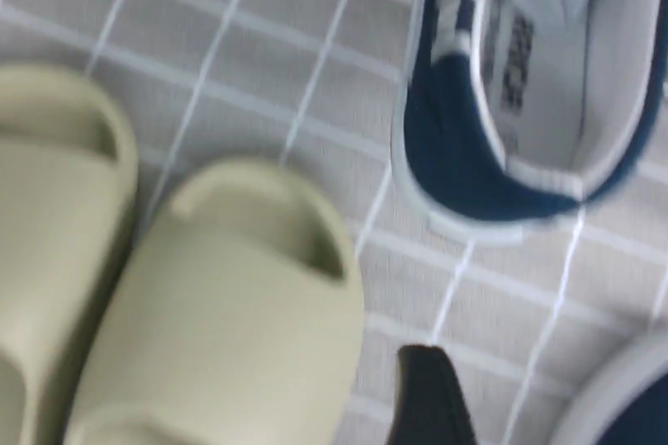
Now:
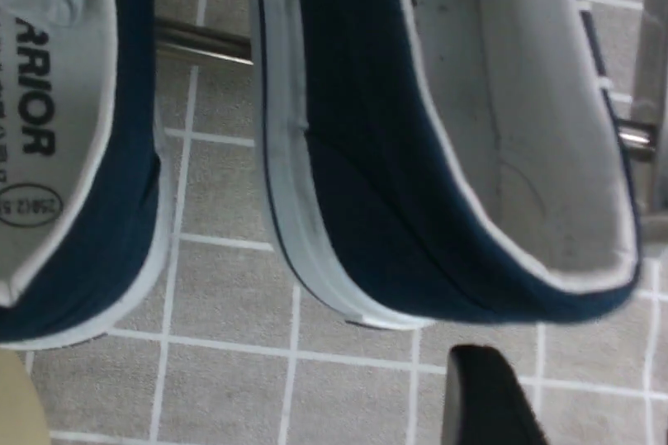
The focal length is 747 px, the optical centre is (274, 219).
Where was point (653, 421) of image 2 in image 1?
out of view
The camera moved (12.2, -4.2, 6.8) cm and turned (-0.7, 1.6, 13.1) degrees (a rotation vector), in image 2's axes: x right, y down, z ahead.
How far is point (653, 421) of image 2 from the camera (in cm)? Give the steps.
Same point in image 1: out of view, so can't triangulate
Depth ≈ 29.1 cm
